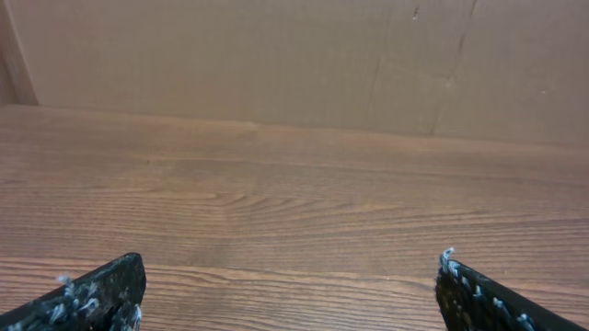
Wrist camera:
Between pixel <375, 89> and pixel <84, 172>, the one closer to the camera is pixel <84, 172>.
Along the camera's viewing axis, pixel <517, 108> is 0.61 metres out.
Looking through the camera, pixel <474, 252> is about 0.34 metres away.
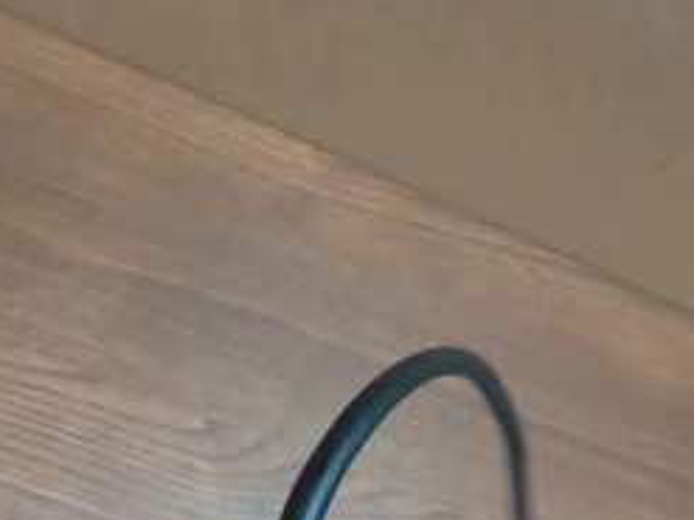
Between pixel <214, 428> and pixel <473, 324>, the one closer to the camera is pixel <214, 428>.
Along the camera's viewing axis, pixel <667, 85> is 0.64 metres out.
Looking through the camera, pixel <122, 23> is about 0.67 metres away.
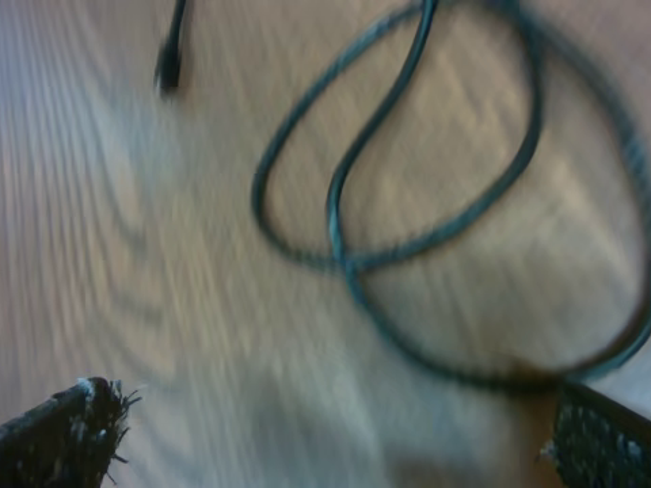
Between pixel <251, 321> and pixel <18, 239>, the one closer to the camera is pixel <251, 321>.
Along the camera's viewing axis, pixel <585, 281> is 0.13 metres out.
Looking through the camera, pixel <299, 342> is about 0.16 metres away.
